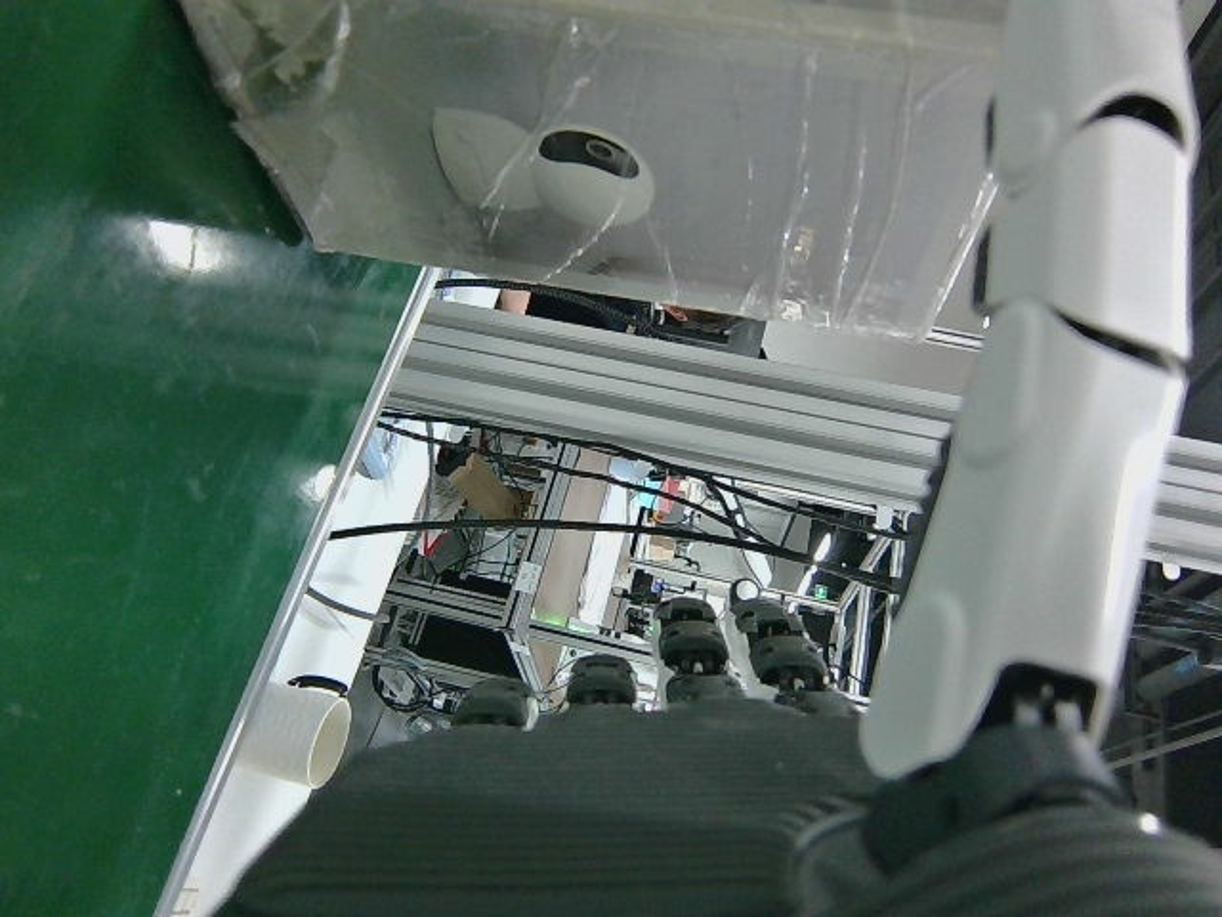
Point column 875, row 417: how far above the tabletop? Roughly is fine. 8 in
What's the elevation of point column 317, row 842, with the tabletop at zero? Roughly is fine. 3 in
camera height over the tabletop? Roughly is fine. 4 in
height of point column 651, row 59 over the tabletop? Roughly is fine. 3 in
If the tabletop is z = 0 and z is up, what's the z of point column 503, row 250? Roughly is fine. 2 in
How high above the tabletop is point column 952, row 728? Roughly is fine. 5 in
